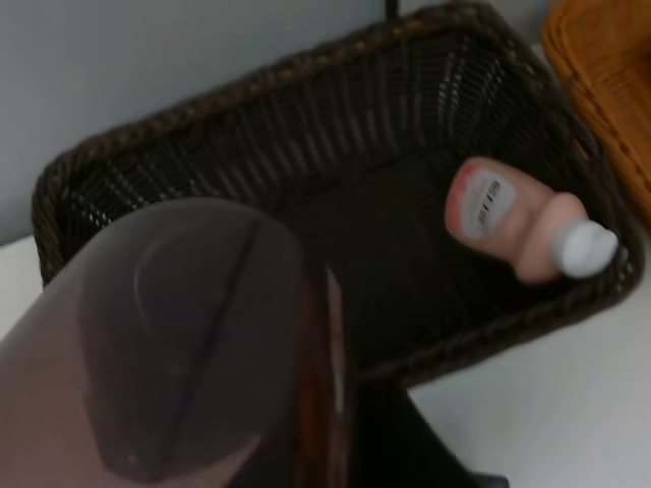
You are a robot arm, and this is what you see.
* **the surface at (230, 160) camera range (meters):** 0.399
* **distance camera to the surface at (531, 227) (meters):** 0.327
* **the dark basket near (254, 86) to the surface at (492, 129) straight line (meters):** 0.152
